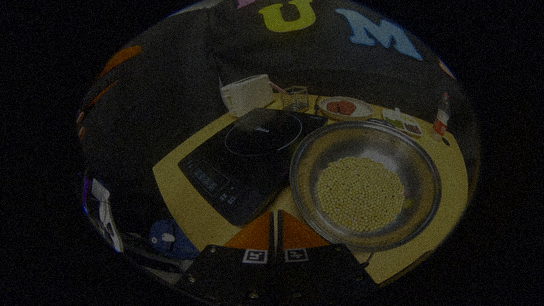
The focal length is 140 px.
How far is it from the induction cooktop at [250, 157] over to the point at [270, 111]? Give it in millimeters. 232 millimeters
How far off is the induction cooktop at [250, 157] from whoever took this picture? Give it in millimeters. 269 millimeters
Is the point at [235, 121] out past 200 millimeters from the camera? yes
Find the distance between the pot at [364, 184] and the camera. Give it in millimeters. 206 millimeters
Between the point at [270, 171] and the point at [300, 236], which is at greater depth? the point at [270, 171]
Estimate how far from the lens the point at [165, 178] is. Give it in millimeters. 338 millimeters
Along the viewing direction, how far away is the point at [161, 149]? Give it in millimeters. 710 millimeters
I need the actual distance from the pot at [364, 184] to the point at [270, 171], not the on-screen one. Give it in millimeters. 176 millimeters
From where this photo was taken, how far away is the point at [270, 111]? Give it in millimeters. 424 millimeters
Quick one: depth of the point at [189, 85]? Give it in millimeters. 783 millimeters
